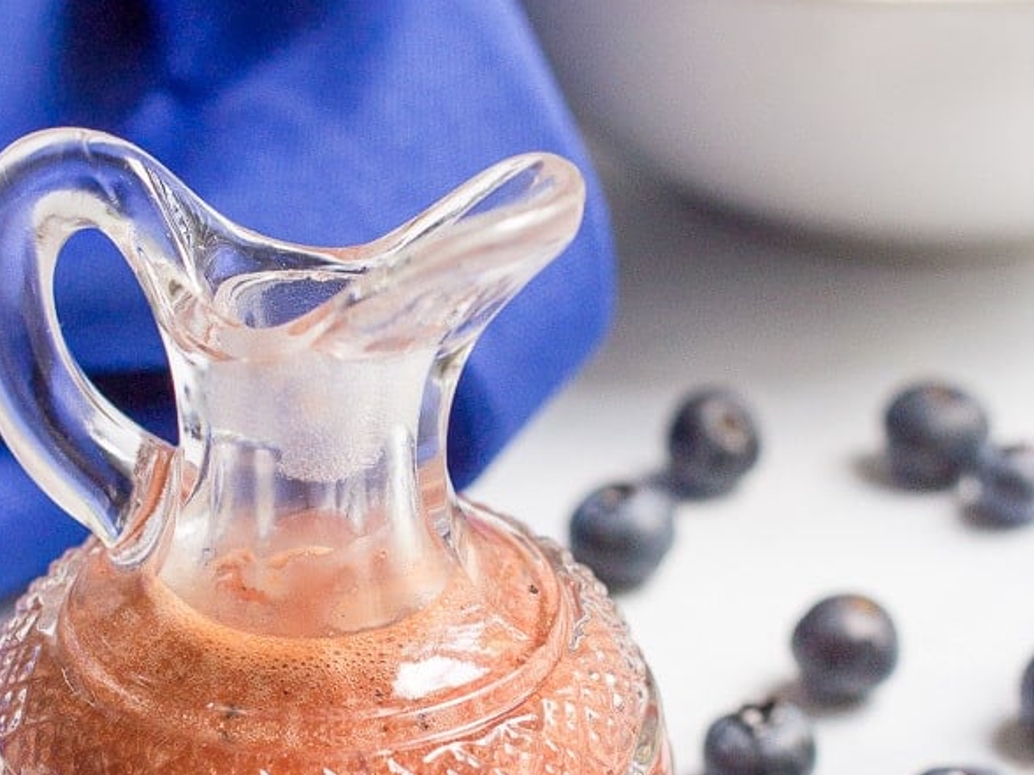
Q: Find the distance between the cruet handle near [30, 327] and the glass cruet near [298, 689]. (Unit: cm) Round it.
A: 5cm
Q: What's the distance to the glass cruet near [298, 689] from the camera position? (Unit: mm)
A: 361mm
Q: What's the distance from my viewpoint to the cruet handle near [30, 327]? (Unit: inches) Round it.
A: 15in
